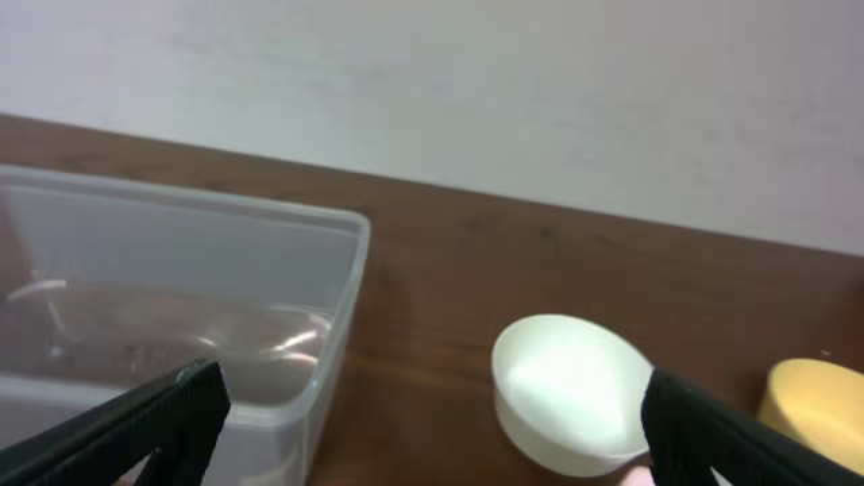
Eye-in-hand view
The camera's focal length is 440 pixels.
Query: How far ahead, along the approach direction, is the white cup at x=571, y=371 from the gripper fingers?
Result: About 21.1 centimetres.
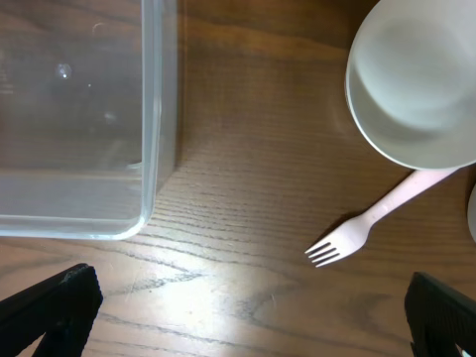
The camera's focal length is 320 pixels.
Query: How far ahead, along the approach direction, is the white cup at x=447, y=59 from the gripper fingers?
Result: About 18.0 centimetres.
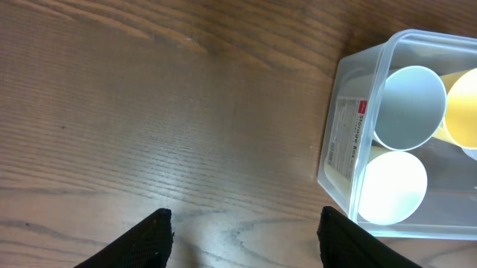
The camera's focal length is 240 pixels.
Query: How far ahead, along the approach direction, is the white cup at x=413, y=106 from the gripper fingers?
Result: About 15.8 centimetres.
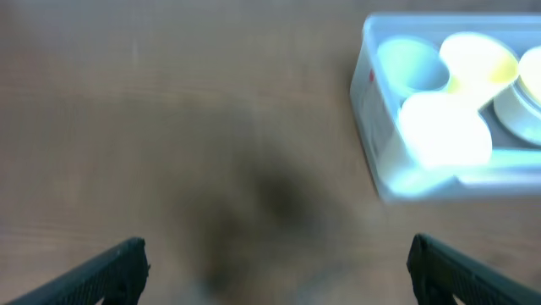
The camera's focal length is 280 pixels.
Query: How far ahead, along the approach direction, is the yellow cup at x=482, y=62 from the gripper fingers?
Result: About 23.8 centimetres.
